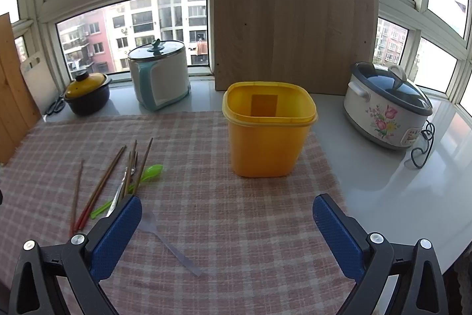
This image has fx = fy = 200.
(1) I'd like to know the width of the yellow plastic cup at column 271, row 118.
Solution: about 12.0 centimeters
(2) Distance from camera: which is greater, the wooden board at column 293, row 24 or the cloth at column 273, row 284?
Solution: the wooden board
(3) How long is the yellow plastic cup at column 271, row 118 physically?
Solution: about 17.0 centimeters
